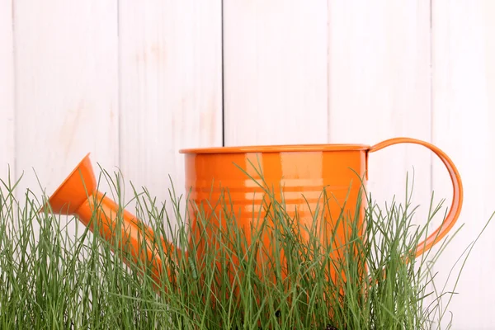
> What depth would a depth sensor at the camera report for the watering can rim? (Unit: cm)
56.3 centimetres
> Next: overall length of the orange watering can at [247, 194]. (Unit: cm)
26.0 centimetres
> Roughly how long would you say the watering can rim is? (Unit: cm)
12.1 centimetres
> Width of the watering can handle please. (Unit: cm)
6.7 centimetres
> How far does the camera sit from the orange watering can at [247, 194]? (Unit: cm)
56.8 centimetres
> what's the real distance the watering can rim at [280, 148] to the watering can handle at [454, 183]
(Unit: cm)
14.6 centimetres
